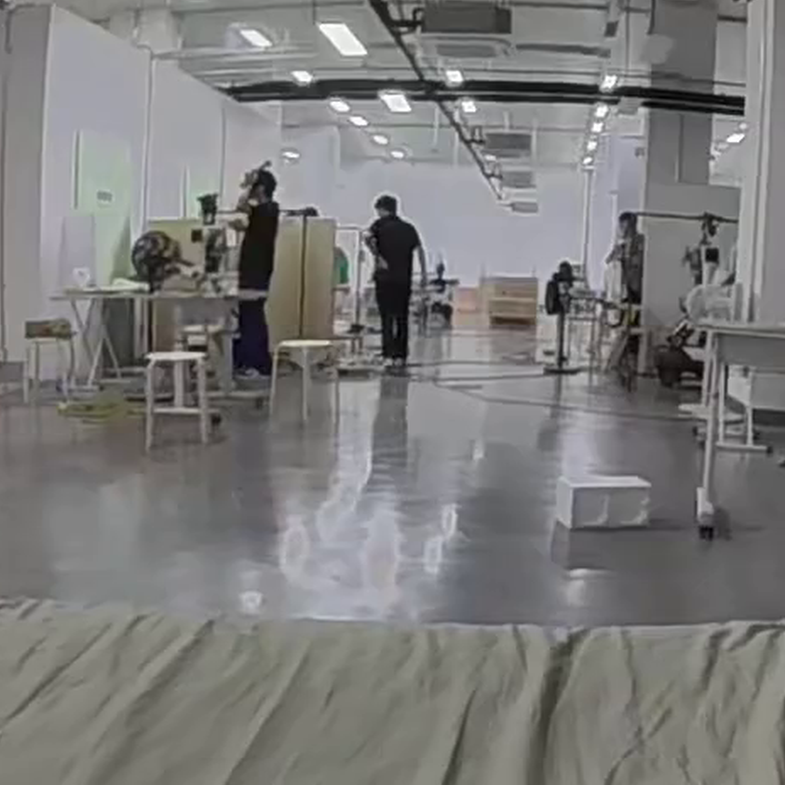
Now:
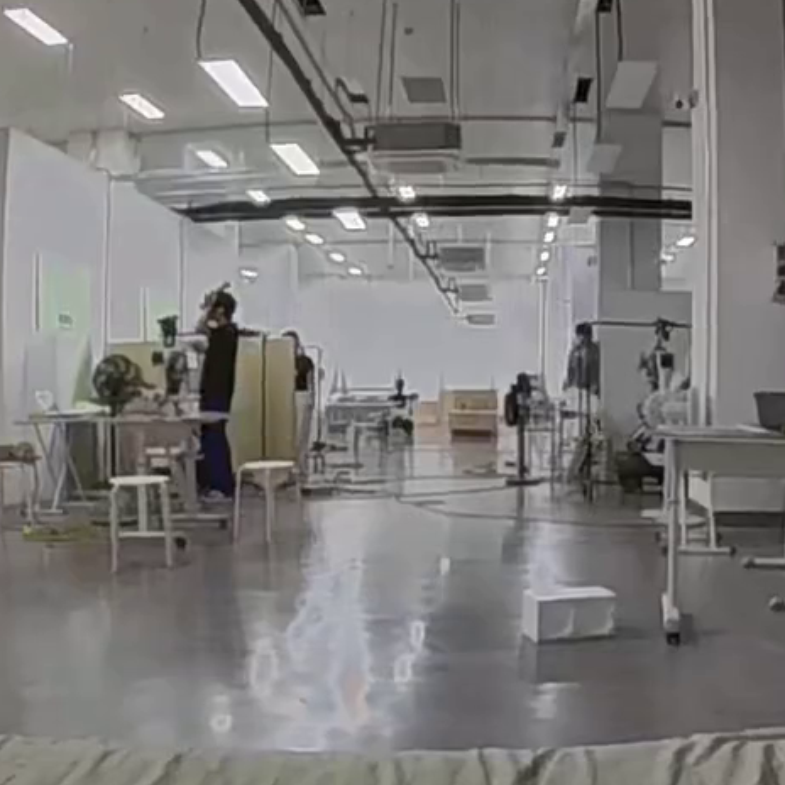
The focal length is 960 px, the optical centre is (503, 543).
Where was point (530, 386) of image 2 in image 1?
[572, 276]
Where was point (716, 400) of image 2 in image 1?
[760, 297]
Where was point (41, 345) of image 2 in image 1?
[80, 222]
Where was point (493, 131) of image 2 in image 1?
[543, 17]
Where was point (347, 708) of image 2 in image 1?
[377, 586]
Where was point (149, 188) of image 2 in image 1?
[192, 66]
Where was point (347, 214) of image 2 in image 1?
[393, 96]
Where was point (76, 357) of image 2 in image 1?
[115, 234]
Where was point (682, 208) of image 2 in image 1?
[734, 104]
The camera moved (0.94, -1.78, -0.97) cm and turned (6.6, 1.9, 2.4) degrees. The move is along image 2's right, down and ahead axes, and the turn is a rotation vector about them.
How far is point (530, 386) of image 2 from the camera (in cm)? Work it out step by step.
In image 1: (572, 276)
Lens distortion: small
Without the rotation = (572, 276) rotated by (-6.6, -1.9, -2.4) degrees = (530, 390)
Shift in y = 390 - 386 = 4 px, too small to triangulate
Depth by eye ~ 683.1 cm
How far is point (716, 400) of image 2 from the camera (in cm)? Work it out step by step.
In image 1: (760, 297)
Lens distortion: too large to triangulate
Depth by eye ~ 569.1 cm
